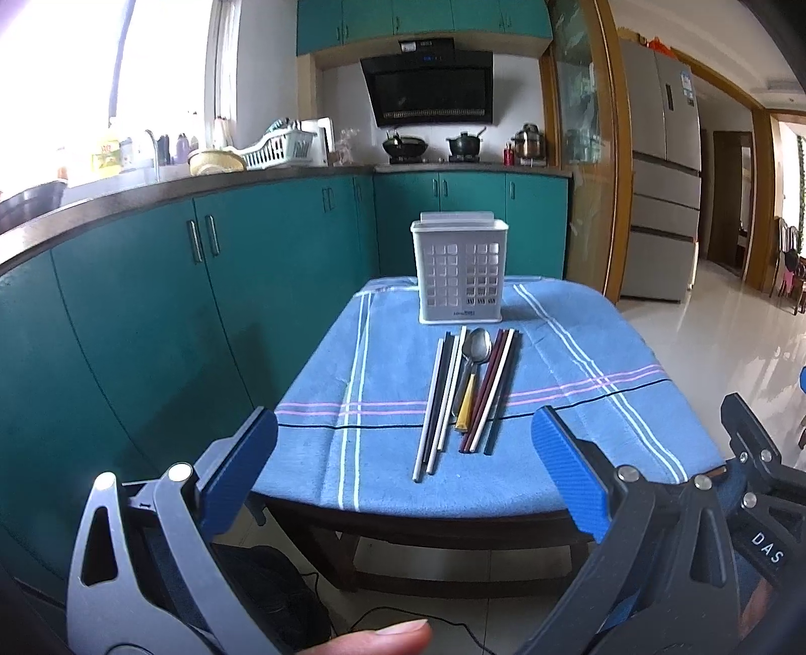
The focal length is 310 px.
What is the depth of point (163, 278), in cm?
49.3
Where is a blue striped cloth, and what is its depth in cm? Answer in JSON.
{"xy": [351, 414], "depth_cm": 32.9}
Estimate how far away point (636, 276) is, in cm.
166.6
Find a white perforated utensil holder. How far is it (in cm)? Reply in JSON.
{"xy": [460, 249], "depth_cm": 45.1}
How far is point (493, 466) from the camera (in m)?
0.253
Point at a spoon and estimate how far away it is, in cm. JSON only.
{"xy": [477, 348], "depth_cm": 42.4}
